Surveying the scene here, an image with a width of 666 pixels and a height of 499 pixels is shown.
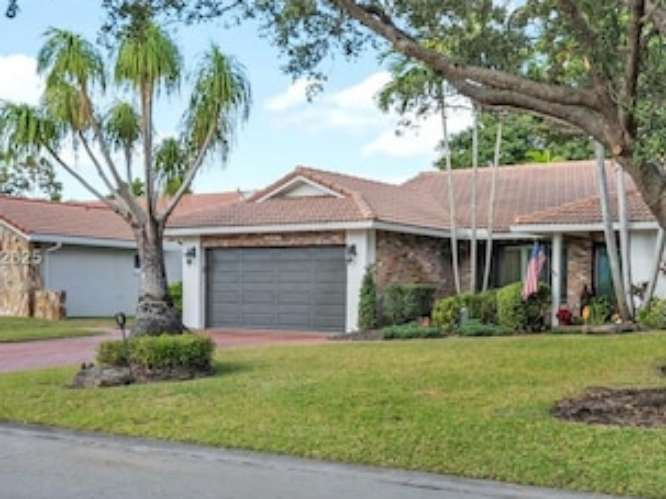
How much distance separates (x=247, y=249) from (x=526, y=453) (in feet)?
56.8

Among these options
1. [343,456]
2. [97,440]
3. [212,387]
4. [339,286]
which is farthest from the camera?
[339,286]

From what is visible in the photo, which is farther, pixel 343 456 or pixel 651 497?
pixel 343 456

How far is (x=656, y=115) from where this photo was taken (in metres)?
7.38

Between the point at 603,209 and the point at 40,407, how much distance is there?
12065 millimetres

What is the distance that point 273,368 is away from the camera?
44.3 ft

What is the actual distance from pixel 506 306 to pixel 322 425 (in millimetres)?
10126

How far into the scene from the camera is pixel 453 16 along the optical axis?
34.8 ft

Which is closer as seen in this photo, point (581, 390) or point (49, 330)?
point (581, 390)

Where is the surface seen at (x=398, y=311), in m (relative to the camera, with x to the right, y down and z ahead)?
(1.63, 1.51, 20.84)

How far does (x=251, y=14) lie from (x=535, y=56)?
4260 mm

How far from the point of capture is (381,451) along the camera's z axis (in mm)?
7744

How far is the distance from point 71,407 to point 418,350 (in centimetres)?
635

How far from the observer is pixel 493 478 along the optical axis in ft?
22.3

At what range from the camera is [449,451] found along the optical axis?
755 centimetres

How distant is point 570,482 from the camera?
6.44 meters

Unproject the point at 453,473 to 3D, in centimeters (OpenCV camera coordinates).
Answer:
(101, 187, 702)

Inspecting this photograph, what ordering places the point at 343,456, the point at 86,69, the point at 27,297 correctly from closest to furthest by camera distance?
the point at 343,456 → the point at 86,69 → the point at 27,297

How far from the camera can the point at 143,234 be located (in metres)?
16.8

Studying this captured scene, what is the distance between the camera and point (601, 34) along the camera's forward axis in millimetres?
9326

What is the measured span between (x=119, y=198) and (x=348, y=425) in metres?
9.82

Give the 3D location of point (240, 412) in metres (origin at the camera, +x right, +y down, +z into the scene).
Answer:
(-1.01, 1.84, 9.91)

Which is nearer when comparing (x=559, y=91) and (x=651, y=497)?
(x=651, y=497)
